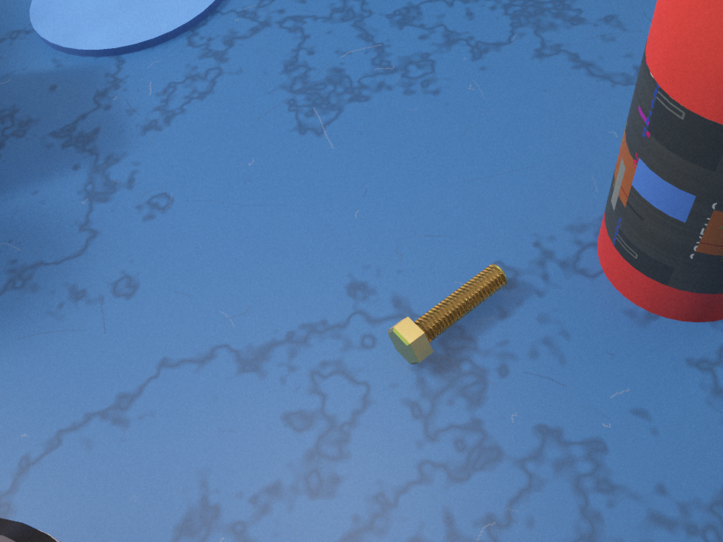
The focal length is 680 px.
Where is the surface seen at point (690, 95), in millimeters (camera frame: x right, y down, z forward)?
(69, -37, 144)

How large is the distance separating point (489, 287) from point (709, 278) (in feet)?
0.192

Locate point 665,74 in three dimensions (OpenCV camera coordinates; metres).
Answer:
(0.066, -0.043, 0.148)

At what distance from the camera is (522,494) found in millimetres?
176

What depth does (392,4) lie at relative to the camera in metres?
0.308

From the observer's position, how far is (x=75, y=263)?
0.792ft

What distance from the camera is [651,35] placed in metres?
0.153

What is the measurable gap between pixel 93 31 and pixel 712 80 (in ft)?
0.904

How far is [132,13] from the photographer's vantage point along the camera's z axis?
1.060 ft

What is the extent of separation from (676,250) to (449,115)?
11.1 centimetres

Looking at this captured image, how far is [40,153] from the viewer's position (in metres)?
0.278

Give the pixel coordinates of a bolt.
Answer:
[444,315]

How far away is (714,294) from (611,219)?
3.4 centimetres

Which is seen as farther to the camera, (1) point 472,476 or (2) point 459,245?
(2) point 459,245

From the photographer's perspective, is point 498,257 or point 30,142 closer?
point 498,257

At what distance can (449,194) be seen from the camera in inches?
9.37

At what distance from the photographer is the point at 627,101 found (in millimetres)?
254

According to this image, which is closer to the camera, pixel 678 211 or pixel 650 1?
pixel 678 211
